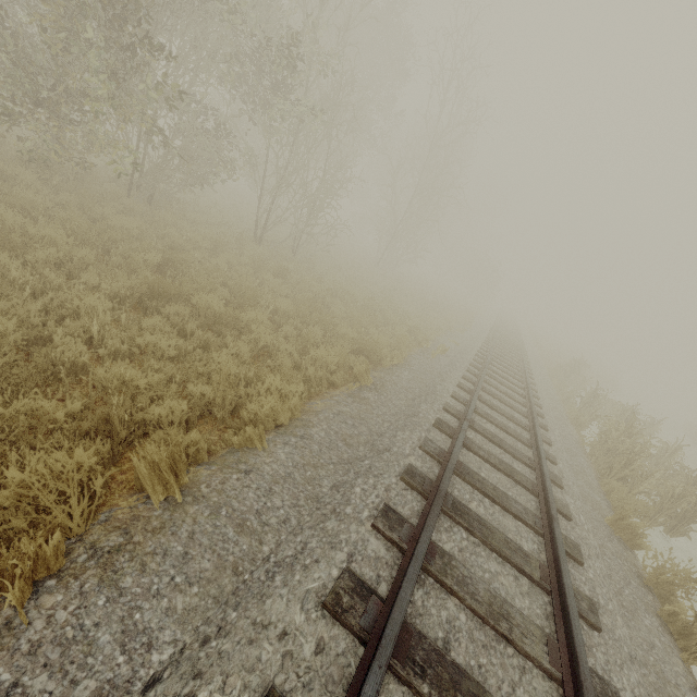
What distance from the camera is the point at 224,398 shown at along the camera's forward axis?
4758mm

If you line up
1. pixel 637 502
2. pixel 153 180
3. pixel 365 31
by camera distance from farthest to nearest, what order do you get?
pixel 365 31 > pixel 153 180 > pixel 637 502

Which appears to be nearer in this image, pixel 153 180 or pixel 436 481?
pixel 436 481

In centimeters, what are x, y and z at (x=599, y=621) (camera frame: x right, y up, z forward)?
(267, -290, 371)

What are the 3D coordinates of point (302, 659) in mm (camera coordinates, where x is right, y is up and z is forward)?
(-296, -1992, 2232)

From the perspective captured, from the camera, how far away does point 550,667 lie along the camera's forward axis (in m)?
2.96

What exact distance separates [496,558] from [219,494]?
10.2 feet

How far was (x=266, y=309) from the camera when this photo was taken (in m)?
8.50

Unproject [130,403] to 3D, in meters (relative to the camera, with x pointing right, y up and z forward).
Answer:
(-2.43, -0.61, 3.88)

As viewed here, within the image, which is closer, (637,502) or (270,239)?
(637,502)

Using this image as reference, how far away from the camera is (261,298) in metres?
9.02

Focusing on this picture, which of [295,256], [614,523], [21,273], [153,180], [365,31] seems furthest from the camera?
[365,31]

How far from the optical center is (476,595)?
10.7ft

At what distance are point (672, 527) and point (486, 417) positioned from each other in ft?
19.2

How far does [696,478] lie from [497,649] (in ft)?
36.2

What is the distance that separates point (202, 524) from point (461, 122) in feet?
81.4

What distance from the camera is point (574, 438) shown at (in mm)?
10414

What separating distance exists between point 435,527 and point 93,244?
7971 mm

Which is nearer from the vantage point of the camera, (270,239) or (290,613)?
(290,613)

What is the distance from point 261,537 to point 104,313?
13.2 feet

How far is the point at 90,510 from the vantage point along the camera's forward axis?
9.39 feet

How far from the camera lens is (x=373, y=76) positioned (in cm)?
2466

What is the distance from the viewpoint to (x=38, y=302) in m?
4.73
